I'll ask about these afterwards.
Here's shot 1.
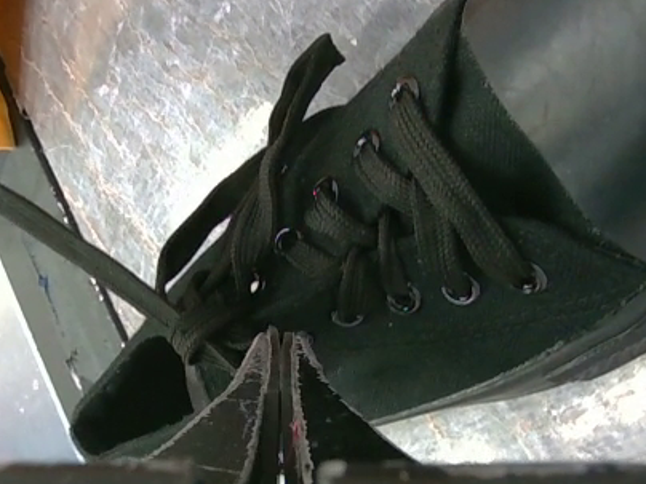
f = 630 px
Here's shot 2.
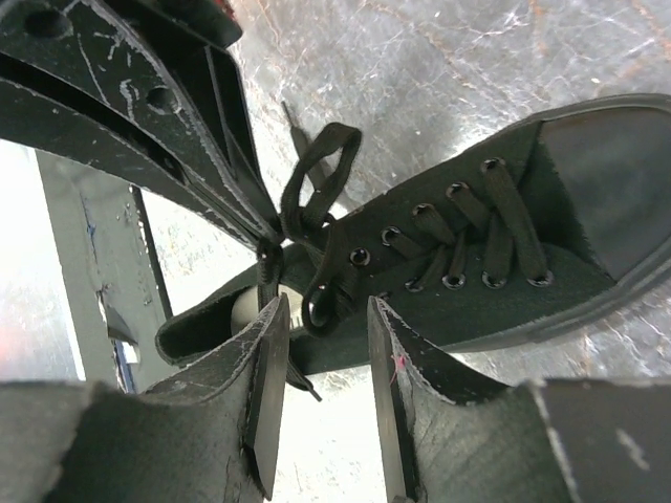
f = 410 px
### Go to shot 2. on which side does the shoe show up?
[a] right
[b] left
[a]

